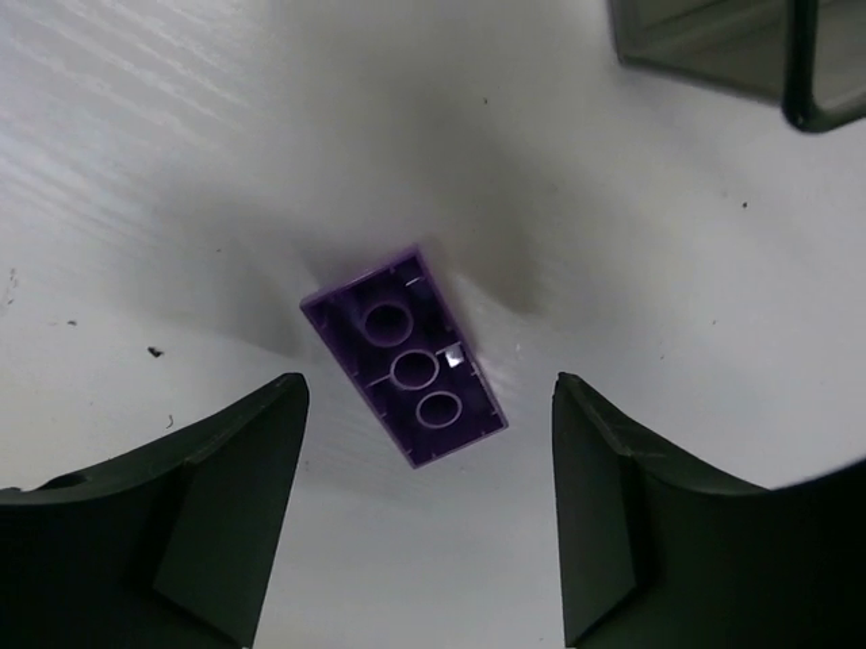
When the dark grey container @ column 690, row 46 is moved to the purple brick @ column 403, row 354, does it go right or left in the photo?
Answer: Left.
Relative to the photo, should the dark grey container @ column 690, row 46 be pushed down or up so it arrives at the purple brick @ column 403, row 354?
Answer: Down.
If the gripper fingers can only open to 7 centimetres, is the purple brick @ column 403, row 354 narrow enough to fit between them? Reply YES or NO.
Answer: YES.
